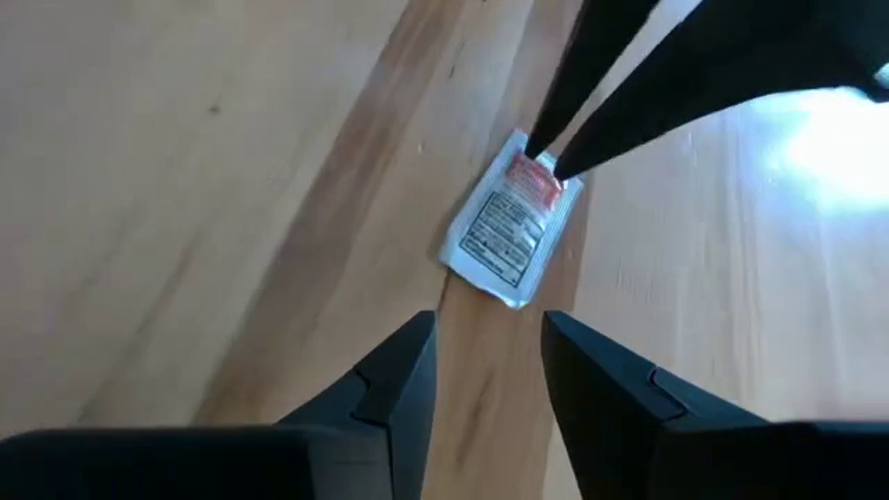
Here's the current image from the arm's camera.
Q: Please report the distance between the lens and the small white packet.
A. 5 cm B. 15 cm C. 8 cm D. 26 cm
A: B.
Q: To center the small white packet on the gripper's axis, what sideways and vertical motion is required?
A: right 1 cm / up 1 cm
